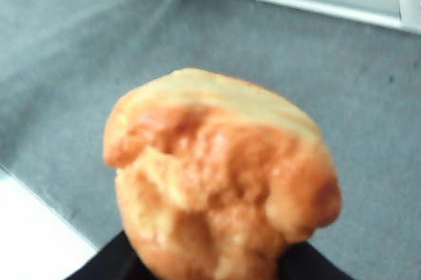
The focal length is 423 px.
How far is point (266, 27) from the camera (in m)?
0.438
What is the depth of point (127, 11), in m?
0.555
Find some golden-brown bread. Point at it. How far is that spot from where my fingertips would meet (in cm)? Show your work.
Where the fingertips would meet: pixel (209, 217), depth: about 12.3 cm
Golden-brown bread: pixel (217, 182), depth: about 7.9 cm
Forward = object depth - fingertip depth = 7.9 - 12.3 = -4.4 cm
Right of the fingertips: about 0.1 cm
Down from the fingertips: about -1.7 cm
Straight-line distance = sqrt(forward^2 + right^2 + down^2) = sqrt((-4.4)^2 + 0.1^2 + (-1.7)^2) = 4.7 cm
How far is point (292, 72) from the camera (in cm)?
40.1
